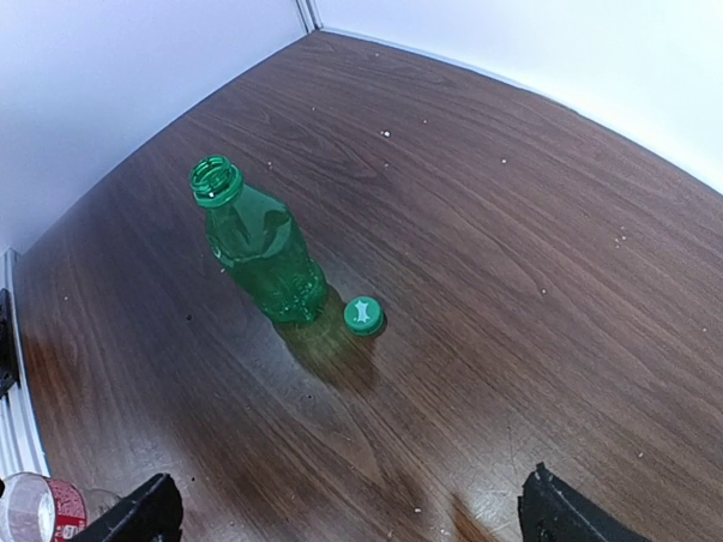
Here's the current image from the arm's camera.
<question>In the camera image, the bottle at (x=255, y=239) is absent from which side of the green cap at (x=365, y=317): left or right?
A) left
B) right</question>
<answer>B) right</answer>
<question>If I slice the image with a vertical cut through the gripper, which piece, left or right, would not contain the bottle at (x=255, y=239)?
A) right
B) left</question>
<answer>A) right</answer>
